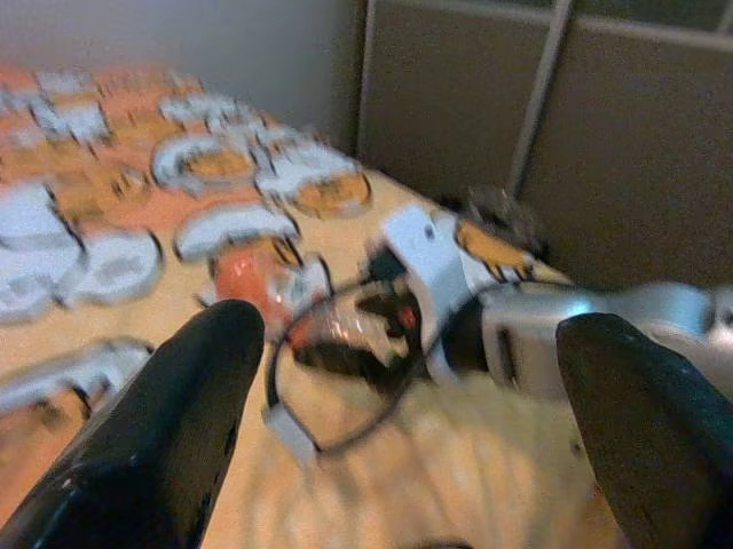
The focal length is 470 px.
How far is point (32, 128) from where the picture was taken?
752 mm

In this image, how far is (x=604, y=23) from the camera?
0.978 meters

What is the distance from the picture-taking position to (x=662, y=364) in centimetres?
7.4

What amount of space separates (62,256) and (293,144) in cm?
38.6

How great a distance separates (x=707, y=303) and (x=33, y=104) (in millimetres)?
1037

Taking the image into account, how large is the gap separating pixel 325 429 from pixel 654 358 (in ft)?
0.900

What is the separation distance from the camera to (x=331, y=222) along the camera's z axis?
549mm

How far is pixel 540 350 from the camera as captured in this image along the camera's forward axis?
0.253m

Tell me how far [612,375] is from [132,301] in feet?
1.363

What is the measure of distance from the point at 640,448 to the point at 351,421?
0.274 m

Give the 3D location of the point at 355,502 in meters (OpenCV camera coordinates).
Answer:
(-0.011, 0.140, 0.290)

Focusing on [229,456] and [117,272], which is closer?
[229,456]

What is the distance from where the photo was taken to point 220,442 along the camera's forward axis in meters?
0.080

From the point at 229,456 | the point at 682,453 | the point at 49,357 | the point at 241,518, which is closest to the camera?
the point at 682,453

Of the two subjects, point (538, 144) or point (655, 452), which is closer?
point (655, 452)

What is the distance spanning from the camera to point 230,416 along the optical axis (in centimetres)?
8.4

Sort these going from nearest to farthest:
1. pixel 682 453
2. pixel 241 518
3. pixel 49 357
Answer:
pixel 682 453
pixel 241 518
pixel 49 357

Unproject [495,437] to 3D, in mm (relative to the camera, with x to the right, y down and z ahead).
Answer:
(91, 120, 350)

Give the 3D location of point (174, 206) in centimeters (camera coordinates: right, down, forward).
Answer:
(-23.6, -8.3, 55.9)

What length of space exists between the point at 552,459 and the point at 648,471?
1.071 feet

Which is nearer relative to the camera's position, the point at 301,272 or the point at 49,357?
the point at 49,357

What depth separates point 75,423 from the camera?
30.6 centimetres

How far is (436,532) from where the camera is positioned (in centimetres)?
29.3
